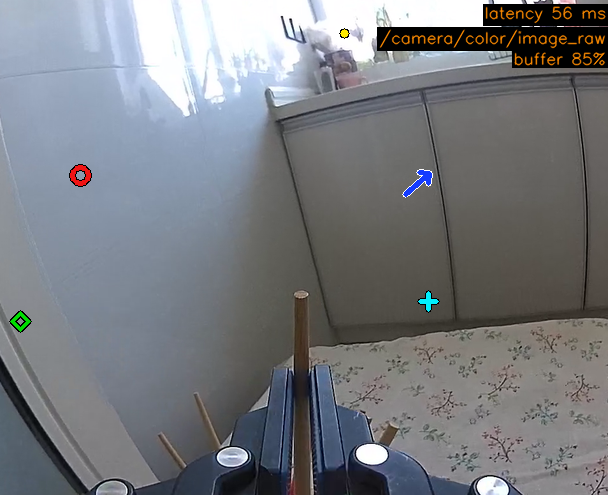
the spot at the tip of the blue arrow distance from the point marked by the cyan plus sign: 37 cm
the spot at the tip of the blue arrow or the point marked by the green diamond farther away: the spot at the tip of the blue arrow
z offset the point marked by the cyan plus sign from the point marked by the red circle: 62 cm
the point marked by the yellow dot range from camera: 145 cm
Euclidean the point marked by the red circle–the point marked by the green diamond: 28 cm
